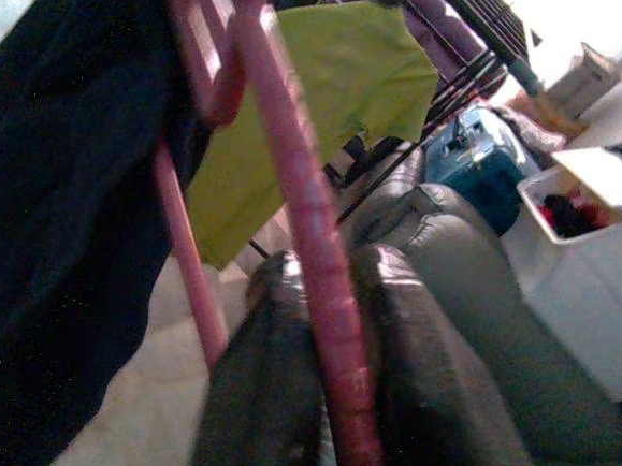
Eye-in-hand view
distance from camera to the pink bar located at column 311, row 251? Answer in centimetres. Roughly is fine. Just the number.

7

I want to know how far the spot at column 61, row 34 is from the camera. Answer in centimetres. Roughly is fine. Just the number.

15

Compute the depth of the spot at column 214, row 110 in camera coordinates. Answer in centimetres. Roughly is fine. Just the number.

12

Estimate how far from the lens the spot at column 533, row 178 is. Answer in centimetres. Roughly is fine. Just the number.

102

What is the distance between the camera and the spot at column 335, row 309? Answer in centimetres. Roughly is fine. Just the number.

6

